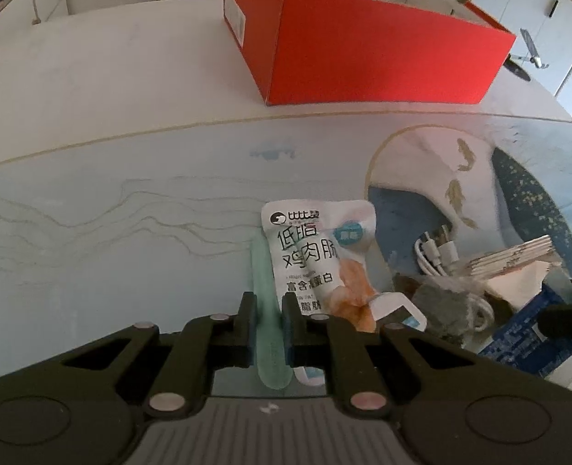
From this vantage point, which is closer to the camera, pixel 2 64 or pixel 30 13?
pixel 2 64

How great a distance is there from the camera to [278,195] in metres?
0.231

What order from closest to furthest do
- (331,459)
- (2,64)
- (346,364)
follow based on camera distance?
(331,459) < (346,364) < (2,64)

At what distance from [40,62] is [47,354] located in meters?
0.336

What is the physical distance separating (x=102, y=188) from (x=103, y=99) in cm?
10.9

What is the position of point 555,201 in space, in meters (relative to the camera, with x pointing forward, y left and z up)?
(0.292, -0.300, 0.030)

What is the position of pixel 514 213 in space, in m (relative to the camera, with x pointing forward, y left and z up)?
(0.265, -0.212, 0.015)

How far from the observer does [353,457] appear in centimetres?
4.7

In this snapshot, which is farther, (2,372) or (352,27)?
(352,27)

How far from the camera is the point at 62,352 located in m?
0.150

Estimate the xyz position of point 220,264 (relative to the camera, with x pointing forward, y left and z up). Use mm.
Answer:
(196, 38, -19)

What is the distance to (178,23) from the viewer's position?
0.355m

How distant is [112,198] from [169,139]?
0.215ft

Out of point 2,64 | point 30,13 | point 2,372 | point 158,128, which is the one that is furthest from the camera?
point 30,13

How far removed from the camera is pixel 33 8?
491 millimetres

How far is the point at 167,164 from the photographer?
0.754ft

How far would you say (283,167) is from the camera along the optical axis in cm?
24.5

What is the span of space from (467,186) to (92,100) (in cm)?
34.4

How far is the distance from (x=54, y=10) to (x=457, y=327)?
3.525 ft

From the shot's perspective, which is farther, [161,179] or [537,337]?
[161,179]

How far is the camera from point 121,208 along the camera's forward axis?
0.205 metres

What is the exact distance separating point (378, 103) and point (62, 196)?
290mm

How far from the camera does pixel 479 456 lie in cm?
4.2
